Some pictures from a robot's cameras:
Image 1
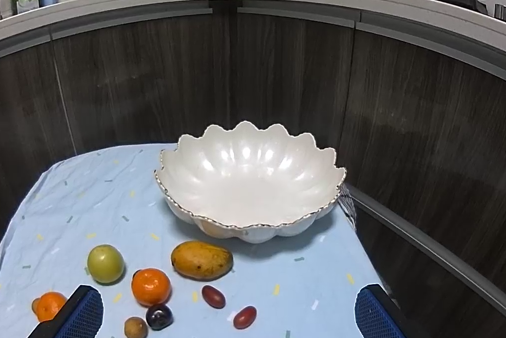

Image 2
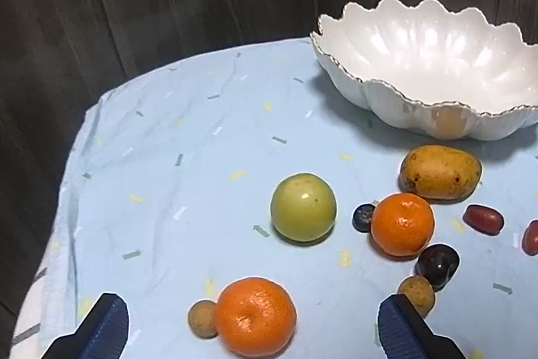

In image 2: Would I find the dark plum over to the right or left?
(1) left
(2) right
2

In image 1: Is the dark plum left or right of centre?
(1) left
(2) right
1

